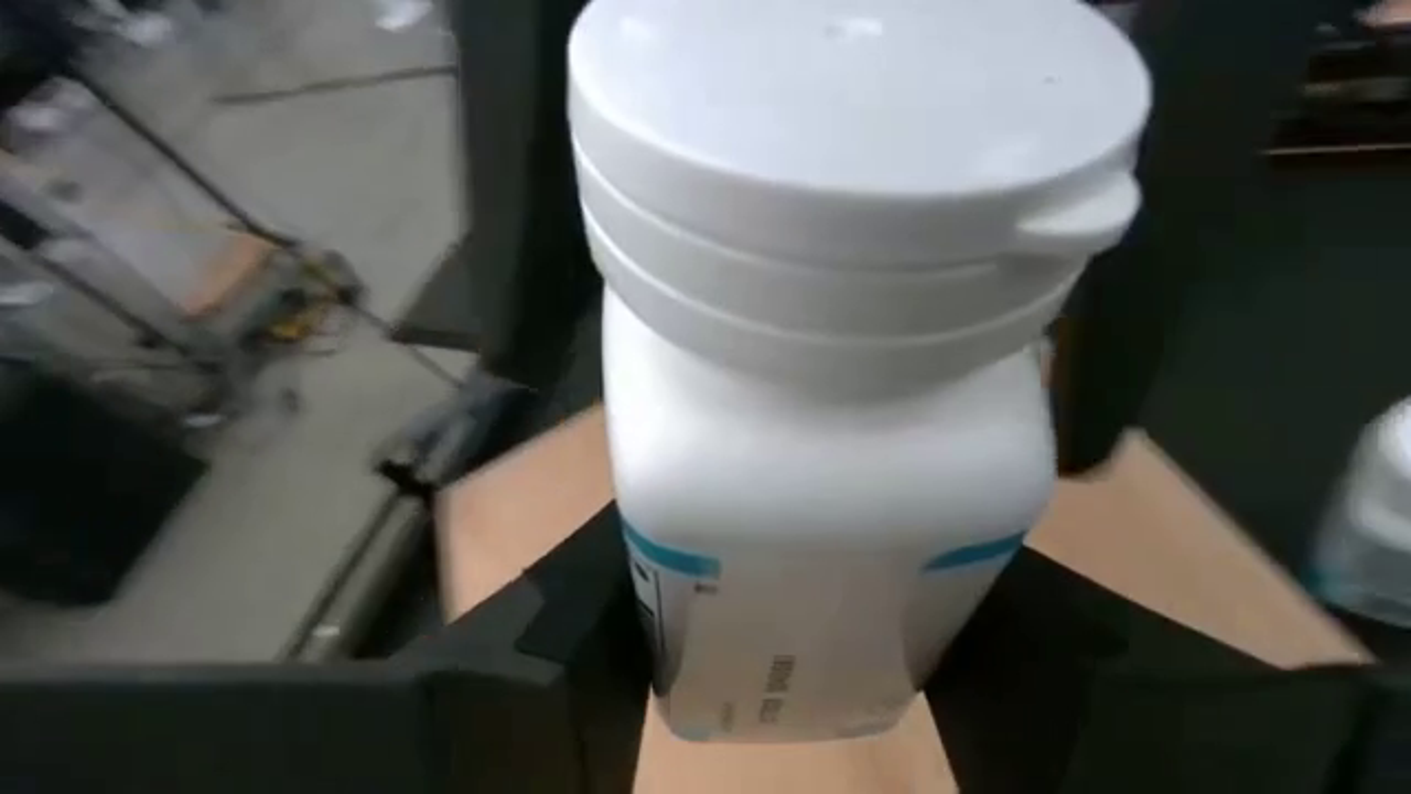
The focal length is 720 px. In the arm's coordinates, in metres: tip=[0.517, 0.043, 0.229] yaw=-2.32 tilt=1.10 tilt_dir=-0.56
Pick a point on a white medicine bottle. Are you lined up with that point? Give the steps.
White medicine bottle: at (827, 420)
Spot straight below the gripper: below the picture
Error right in the picture ≈ 0.017 m
Error up in the picture ≈ -0.024 m (measured in the arm's xy plane; from this camera angle, the point appears above the landing spot)
Picture right, in the arm's axes = (cos(yaw), sin(yaw)) = (cos(-2.32), sin(-2.32)) = (-0.681, -0.732)
Picture up, in the arm's axes = (-sin(yaw), cos(yaw)) = (0.732, -0.681)
Move = error right · picture right + error up · picture up = 0.017 · (-0.681, -0.732) + (-0.024) · (0.732, -0.681) = (-0.029, 0.004) m
Target = tip + move = (0.517, 0.043) + (-0.029, 0.004) = (0.488, 0.047) m
Length of the move = √((-0.029)² + 0.004²) = 0.029 m
Lined up (within 0.02 m)? 0.029 ≥ 0.02, so no
